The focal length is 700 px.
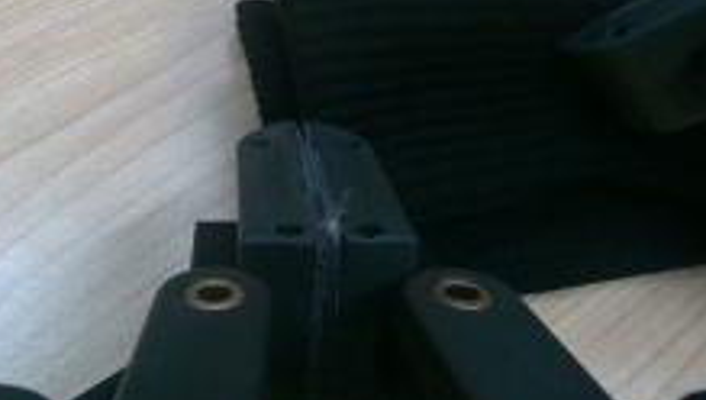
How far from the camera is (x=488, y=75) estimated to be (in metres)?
0.123

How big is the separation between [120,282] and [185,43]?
58 mm

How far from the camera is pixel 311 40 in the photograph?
114 millimetres

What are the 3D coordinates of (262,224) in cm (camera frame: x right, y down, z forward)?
(-0.9, 0.2, 7.2)

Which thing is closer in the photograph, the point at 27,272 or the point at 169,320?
the point at 169,320

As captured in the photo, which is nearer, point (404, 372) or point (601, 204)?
point (404, 372)

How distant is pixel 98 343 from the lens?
121 mm

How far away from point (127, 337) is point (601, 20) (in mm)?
102

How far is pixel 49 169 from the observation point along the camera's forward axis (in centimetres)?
13.4

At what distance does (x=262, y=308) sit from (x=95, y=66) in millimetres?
104

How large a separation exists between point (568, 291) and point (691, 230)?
2.6 cm

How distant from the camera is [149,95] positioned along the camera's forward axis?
14.7cm

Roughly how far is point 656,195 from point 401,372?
0.081 m

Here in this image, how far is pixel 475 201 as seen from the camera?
116 millimetres

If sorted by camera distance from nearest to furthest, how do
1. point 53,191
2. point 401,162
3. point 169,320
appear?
point 169,320 < point 401,162 < point 53,191

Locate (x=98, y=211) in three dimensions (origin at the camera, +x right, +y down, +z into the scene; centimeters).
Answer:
(-5.0, 0.2, 13.2)

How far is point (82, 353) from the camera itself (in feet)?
0.393

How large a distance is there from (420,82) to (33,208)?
0.077m

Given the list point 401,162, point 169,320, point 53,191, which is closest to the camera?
point 169,320

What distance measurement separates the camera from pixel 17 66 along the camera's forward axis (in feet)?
0.469

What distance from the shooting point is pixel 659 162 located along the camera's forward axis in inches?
5.28

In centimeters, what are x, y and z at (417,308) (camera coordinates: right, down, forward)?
(0.6, 1.0, 6.9)
